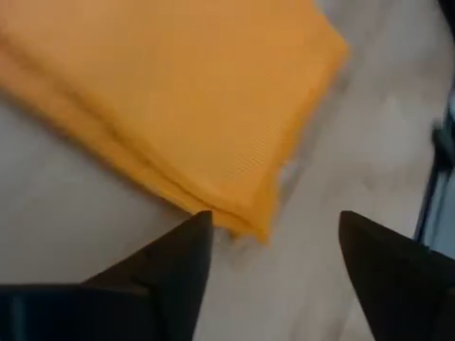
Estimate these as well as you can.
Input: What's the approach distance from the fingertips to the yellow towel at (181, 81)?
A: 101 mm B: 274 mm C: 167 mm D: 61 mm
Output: D
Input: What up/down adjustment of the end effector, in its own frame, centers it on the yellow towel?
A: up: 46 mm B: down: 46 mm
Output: A
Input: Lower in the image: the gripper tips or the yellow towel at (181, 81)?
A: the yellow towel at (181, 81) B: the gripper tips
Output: B
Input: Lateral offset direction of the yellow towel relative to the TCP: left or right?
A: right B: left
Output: B
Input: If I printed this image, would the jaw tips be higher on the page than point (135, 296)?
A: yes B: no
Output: A
